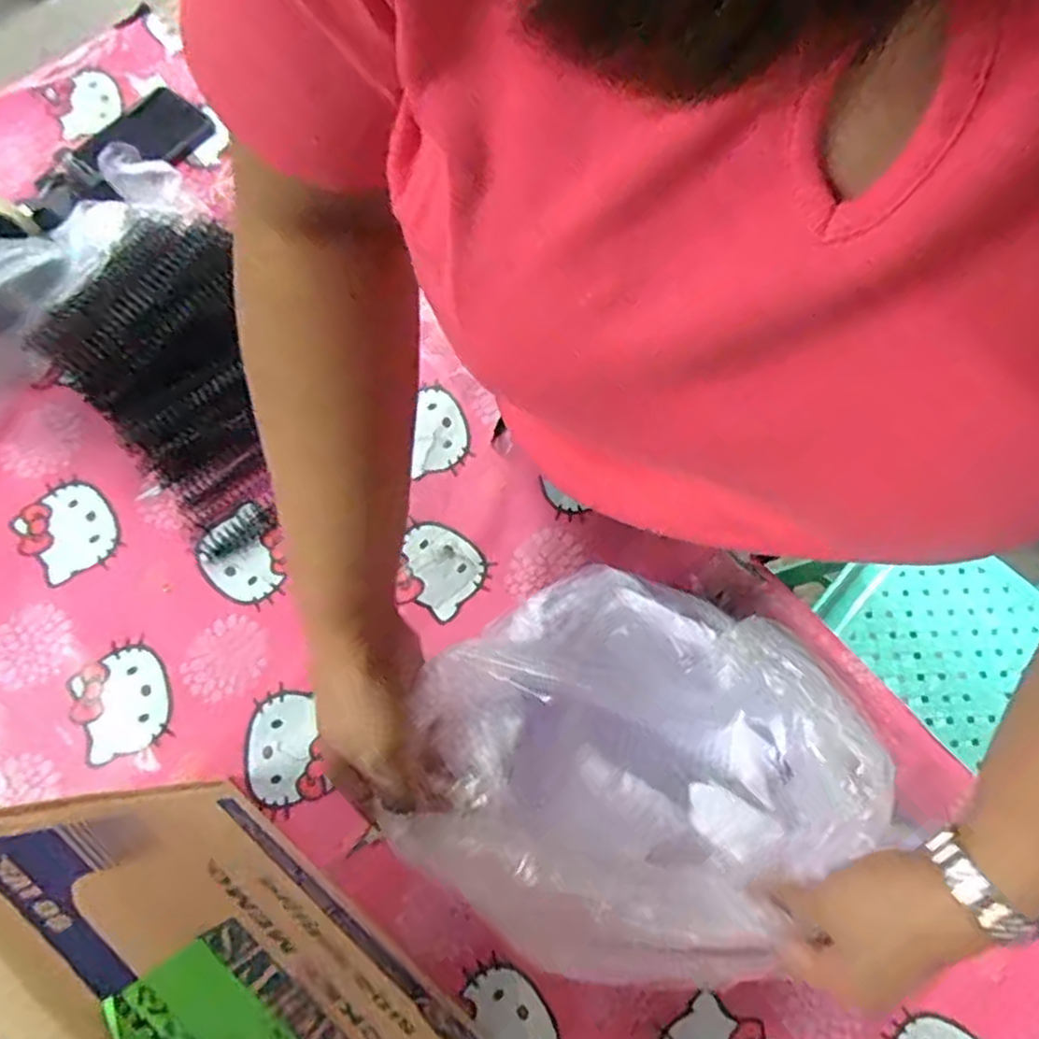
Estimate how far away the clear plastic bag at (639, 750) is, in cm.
44.4
